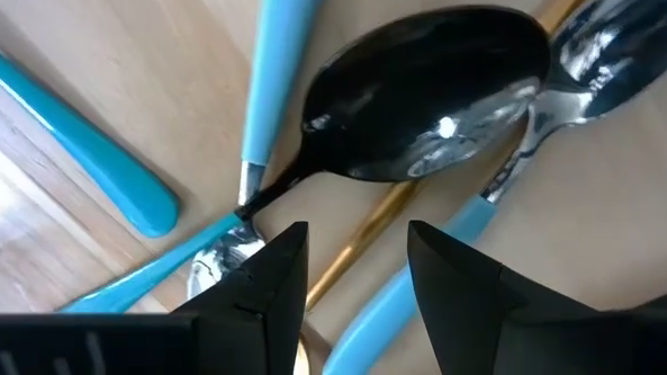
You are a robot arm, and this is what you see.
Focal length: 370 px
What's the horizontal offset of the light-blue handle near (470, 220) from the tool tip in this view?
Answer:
3.5 centimeters to the right
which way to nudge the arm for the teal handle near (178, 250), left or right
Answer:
left
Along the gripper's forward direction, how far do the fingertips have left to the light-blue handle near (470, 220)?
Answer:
~0.7 centimeters
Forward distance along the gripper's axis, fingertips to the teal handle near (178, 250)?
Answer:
~1.5 centimeters
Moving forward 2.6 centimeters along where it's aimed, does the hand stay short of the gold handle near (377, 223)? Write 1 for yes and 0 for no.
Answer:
0
